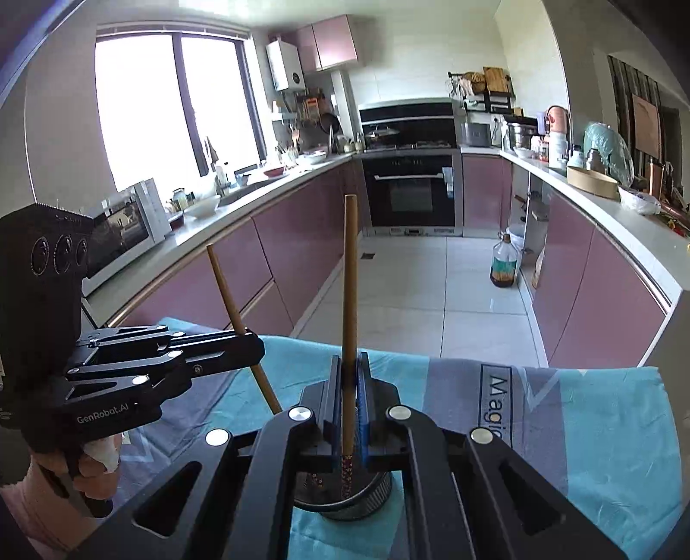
1. Looking at this photo, what's the depth of the spot at pixel [338, 247] in meters?
1.99m.
2. Guess how far the spot at pixel [468, 138] is from the lens. (in meters)
1.67m.
3. So how far away from us is the spot at pixel [407, 185] in this picture in meters?
2.03m.
4. Could you estimate how far the spot at pixel [286, 334] is from the camera in meters?
1.34m.
